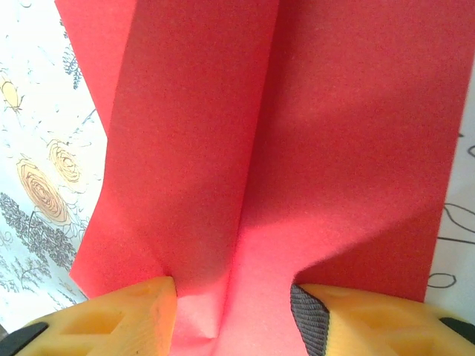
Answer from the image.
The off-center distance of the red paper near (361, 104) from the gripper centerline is 2.3 centimetres right.
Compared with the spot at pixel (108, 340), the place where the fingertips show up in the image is higher.
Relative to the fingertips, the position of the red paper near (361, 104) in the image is higher.
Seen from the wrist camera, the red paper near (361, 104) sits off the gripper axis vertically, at 6.1 centimetres up.
